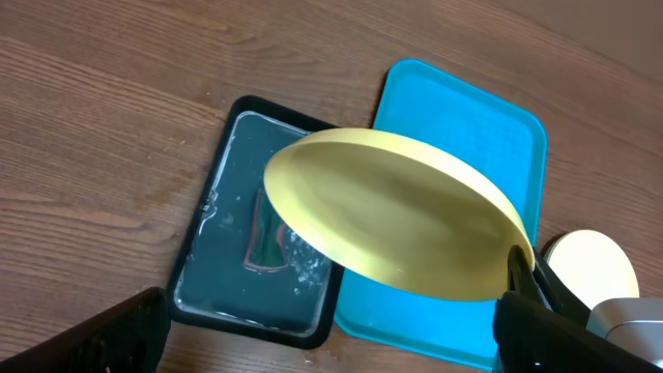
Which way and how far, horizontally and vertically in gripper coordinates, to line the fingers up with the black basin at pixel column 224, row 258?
0.13m left, 0.18m down

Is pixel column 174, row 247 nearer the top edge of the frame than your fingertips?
yep

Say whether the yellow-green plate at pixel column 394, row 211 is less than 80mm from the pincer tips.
nope

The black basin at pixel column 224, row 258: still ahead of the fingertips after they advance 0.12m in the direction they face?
yep

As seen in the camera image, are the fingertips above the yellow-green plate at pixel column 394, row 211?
nope

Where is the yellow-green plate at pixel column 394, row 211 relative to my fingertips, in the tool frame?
0.05m right, 0.05m down, 0.14m forward

